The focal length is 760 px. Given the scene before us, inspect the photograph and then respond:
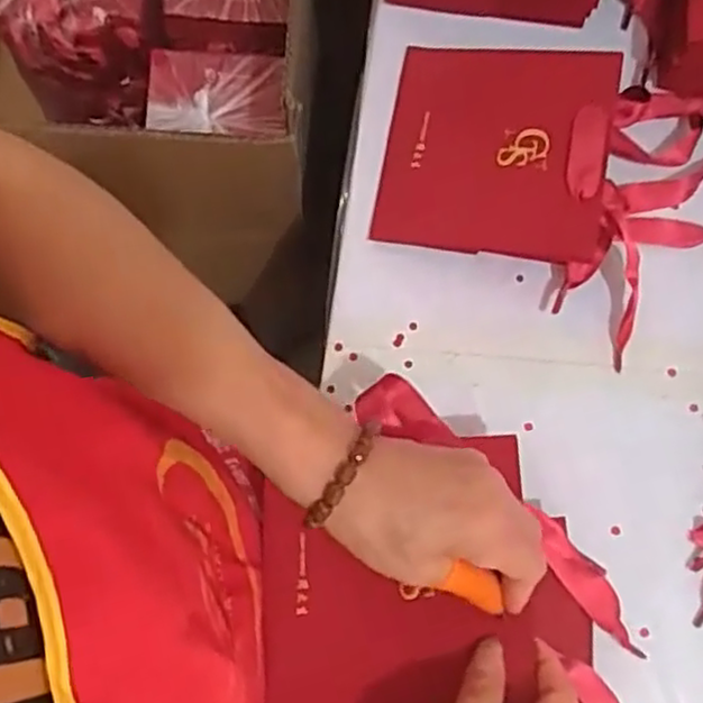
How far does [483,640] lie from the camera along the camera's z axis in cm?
36.4

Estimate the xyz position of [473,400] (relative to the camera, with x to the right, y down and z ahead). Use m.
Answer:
(0.075, 0.030, 0.462)

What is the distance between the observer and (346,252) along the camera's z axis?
0.491 meters

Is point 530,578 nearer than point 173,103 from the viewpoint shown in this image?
Yes

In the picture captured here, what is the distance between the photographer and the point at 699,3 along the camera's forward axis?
46.4cm

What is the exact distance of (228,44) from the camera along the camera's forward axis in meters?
0.780

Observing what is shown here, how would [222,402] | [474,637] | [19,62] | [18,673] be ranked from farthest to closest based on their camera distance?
[19,62], [474,637], [222,402], [18,673]

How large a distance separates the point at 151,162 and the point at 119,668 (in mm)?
428

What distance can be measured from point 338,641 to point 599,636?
0.471ft

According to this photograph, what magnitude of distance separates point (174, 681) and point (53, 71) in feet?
2.364

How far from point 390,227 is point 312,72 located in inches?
12.01

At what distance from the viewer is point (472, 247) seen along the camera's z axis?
0.481m

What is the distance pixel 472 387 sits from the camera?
1.524 feet

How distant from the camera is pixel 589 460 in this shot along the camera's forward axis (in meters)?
0.451

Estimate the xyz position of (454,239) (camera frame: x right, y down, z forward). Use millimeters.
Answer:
(65, -70, 482)

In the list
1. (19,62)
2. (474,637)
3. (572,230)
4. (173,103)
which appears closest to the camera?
(474,637)

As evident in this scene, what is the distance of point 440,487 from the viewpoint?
319mm

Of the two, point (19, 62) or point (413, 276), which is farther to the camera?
point (19, 62)

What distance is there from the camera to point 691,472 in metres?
0.444

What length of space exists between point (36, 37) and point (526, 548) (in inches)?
27.60

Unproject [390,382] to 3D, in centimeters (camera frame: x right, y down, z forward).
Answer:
(2.1, 1.7, 40.9)

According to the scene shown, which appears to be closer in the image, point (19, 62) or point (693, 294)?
point (693, 294)

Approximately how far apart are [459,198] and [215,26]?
1.374ft
